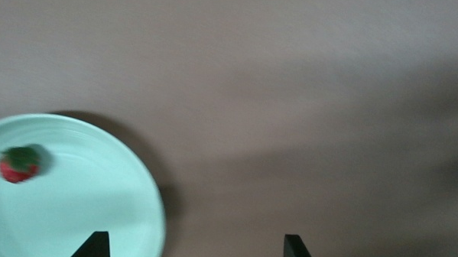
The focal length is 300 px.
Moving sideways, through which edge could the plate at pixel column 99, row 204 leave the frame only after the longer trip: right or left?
Right.
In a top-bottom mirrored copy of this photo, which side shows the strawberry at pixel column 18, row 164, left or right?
Left.
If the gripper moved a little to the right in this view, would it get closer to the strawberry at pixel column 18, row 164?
No.
